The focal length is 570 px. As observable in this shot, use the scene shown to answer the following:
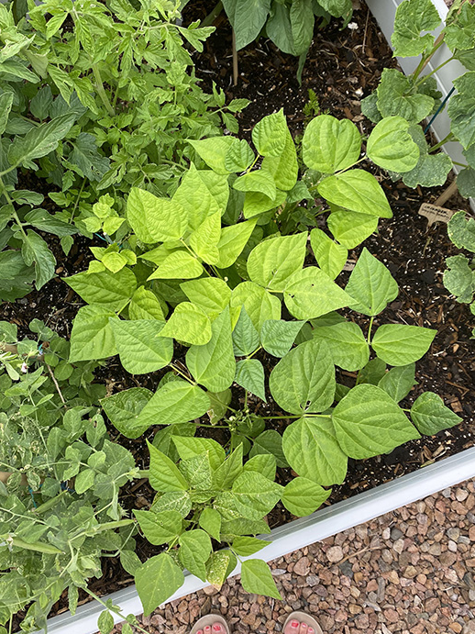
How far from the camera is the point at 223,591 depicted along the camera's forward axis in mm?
1552

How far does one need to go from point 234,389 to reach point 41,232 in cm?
68

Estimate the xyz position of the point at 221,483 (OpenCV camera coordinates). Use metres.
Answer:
(-0.03, 0.30, 1.04)

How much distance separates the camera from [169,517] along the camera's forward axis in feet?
3.16

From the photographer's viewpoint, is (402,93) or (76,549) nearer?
(76,549)

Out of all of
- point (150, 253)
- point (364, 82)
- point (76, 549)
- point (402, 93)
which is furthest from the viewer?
point (364, 82)

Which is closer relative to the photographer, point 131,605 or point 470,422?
point 131,605

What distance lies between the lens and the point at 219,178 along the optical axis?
1.11 meters

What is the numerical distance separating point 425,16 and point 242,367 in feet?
2.91

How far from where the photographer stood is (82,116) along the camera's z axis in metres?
1.24

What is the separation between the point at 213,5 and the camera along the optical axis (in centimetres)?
175

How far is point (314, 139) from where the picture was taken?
1.14 m

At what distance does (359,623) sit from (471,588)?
31 cm

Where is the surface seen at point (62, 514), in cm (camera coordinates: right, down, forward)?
(-30, 34, 100)

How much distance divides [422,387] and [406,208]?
499mm

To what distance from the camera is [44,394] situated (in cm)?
121

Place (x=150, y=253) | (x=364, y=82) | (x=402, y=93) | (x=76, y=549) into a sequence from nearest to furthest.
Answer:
(x=76, y=549) → (x=150, y=253) → (x=402, y=93) → (x=364, y=82)

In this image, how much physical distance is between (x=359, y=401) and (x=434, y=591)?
0.79 metres

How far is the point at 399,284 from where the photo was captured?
1566 mm

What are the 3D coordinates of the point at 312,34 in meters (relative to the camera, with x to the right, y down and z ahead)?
(0.20, -0.75, 1.53)

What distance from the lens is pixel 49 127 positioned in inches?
42.7

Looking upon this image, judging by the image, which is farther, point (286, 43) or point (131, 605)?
point (286, 43)

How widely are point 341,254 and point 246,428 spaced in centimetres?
44
